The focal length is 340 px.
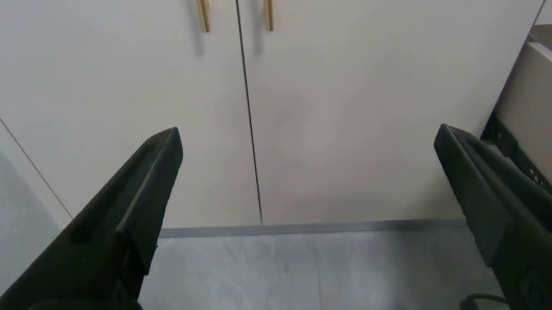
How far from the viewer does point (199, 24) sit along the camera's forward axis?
1.478ft

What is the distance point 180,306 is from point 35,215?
34.3cm

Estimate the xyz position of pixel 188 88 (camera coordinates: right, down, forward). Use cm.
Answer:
(-13.1, -10.1, 51.6)

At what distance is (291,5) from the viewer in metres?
0.437

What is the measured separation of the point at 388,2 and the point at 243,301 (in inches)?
25.45

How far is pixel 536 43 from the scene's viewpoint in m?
0.496

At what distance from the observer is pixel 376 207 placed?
0.729 m

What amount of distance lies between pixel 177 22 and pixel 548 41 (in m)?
0.601

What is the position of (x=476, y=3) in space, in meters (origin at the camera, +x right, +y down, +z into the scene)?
(0.267, -0.202, 0.440)

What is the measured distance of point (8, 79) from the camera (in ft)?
1.613

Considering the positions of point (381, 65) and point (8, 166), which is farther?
point (8, 166)

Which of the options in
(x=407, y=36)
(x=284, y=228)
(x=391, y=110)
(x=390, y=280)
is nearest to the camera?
(x=407, y=36)

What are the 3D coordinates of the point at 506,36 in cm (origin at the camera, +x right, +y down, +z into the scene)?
(33.1, -17.1, 47.2)

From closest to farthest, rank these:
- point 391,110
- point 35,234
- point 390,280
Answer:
point 391,110 → point 35,234 → point 390,280

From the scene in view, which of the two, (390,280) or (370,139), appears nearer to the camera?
(370,139)

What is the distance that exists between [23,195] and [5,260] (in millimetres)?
114

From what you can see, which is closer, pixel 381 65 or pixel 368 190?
pixel 381 65

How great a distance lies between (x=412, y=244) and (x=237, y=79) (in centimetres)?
61.0

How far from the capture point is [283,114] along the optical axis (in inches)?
21.88

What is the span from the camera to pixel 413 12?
17.56 inches

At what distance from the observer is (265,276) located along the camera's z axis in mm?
791

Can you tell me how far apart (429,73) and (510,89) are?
158 millimetres

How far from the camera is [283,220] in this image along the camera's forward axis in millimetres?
754
